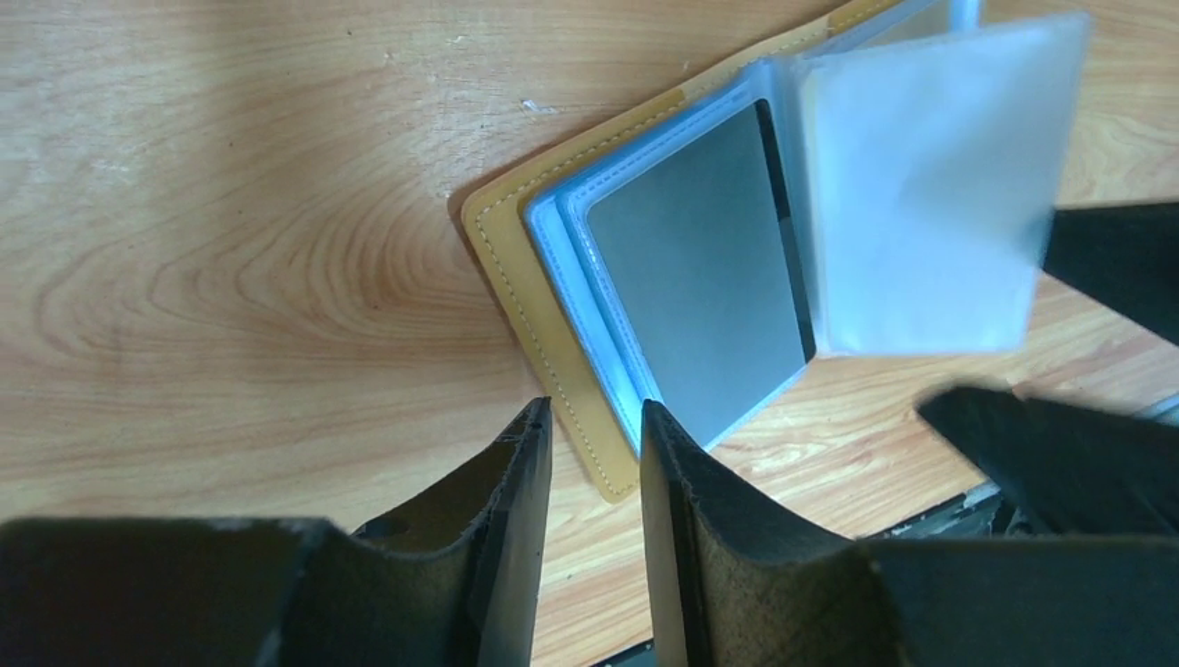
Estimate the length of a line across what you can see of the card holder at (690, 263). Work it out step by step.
Real span ≈ 13.2 cm
Opposite edges: (528, 356), (1071, 111)
Span in the image = sqrt((1071 - 528)^2 + (356 - 111)^2) = 596 px
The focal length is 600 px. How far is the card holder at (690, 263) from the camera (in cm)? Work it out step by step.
Depth = focal length * real span / span in the image = 600 * 13.2 / 596 = 13.3 cm
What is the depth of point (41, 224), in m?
0.095
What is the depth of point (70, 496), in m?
0.114
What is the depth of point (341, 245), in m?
0.118
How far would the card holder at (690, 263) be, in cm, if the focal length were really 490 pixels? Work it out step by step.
Depth = focal length * real span / span in the image = 490 * 13.2 / 596 = 10.9 cm
